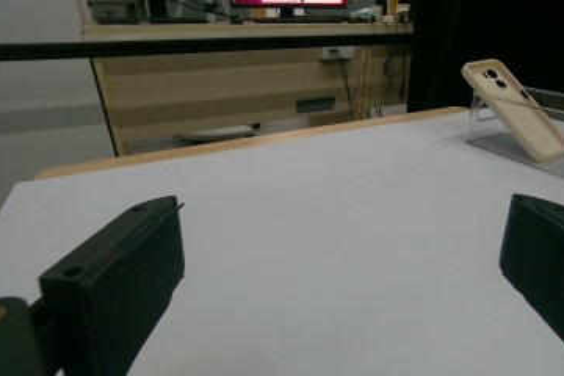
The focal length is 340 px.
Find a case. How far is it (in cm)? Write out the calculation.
Location: (516, 110)
Edge pixels: (473, 61), (556, 157)
Apparent span = √((556 - 473)² + (157 - 61)²) = 127 px
Real span ≈ 17.4 cm
Distance from the camera = focal length · real span / apparent span = 340 · 17.4 / 127 = 46.6 cm
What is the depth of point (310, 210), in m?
0.33
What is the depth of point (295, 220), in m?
0.31
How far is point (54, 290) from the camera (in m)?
0.06
